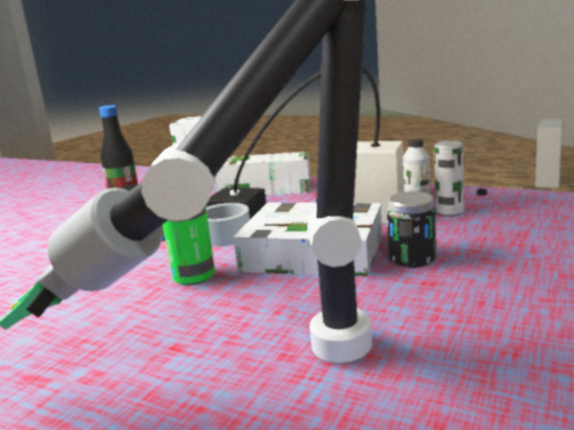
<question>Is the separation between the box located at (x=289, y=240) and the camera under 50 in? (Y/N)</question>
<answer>Y</answer>
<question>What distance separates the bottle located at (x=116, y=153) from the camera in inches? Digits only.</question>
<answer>41.4</answer>
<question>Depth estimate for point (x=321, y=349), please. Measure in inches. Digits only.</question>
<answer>22.8</answer>
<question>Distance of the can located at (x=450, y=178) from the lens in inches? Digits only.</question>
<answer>36.3</answer>
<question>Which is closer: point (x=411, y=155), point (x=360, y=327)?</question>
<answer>point (x=360, y=327)</answer>
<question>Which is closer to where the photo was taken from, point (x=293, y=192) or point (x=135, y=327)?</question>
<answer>point (x=135, y=327)</answer>
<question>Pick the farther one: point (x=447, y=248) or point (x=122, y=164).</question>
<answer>point (x=122, y=164)</answer>
